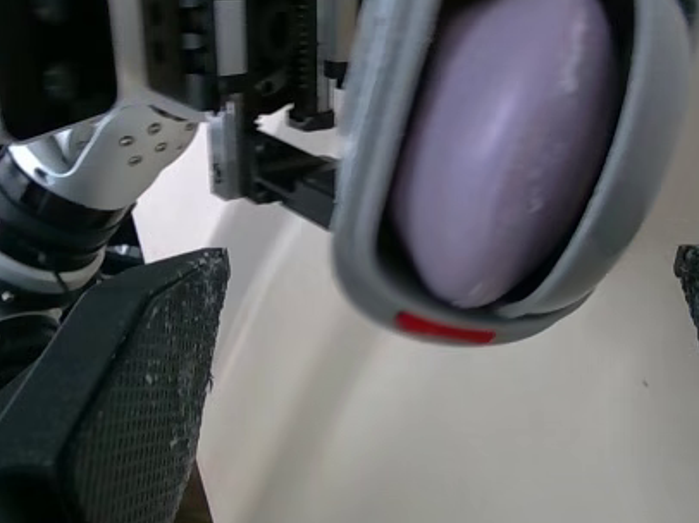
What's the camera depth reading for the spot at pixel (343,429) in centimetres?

24.2 cm.

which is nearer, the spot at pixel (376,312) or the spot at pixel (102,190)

The spot at pixel (376,312).

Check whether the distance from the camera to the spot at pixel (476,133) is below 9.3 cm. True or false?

True.

